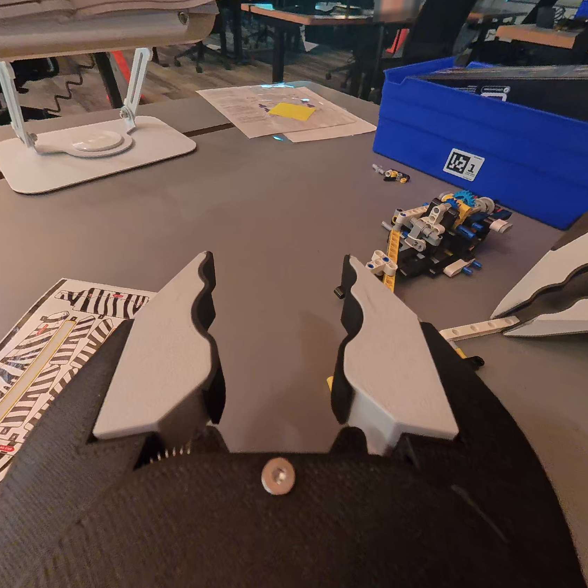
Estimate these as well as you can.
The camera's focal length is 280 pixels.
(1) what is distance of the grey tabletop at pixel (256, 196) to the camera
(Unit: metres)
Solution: Approximately 0.331 m.
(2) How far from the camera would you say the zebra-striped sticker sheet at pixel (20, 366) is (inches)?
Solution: Approximately 6.9 in.
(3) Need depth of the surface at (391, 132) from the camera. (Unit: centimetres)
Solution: Approximately 40.3 cm.
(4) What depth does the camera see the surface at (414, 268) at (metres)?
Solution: Approximately 0.248 m.
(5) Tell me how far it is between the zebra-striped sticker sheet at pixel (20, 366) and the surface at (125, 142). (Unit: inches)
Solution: Approximately 13.1 in.
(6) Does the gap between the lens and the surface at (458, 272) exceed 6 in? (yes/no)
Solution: Yes.
